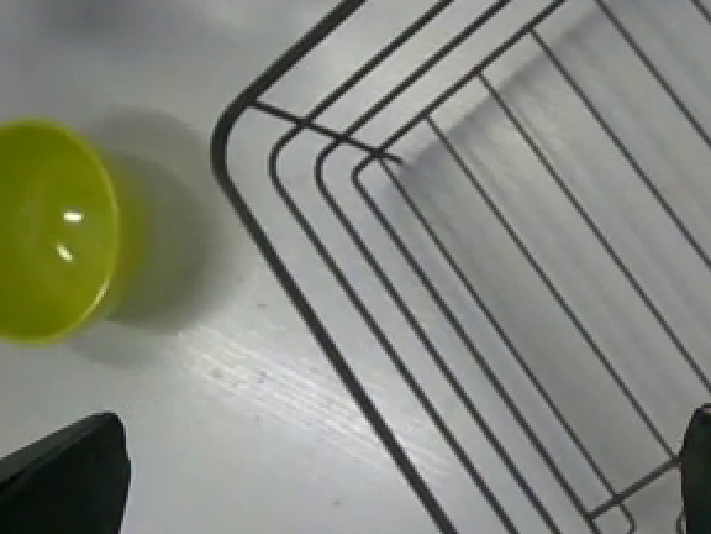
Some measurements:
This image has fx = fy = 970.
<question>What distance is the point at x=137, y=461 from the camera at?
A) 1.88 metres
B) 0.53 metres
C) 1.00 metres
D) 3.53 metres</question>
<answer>B</answer>
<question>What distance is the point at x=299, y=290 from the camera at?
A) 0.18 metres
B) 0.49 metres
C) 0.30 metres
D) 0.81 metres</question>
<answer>B</answer>
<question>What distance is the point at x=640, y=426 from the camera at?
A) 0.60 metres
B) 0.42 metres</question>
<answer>B</answer>
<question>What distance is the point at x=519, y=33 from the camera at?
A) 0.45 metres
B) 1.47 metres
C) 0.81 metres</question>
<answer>A</answer>
